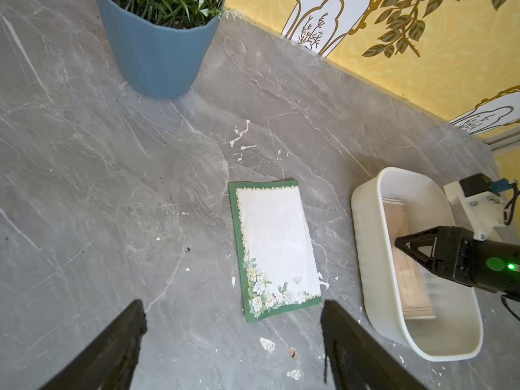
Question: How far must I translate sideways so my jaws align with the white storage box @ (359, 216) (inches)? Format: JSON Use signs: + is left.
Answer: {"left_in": -8.1}

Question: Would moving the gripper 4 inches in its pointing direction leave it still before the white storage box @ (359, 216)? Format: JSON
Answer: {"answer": true}

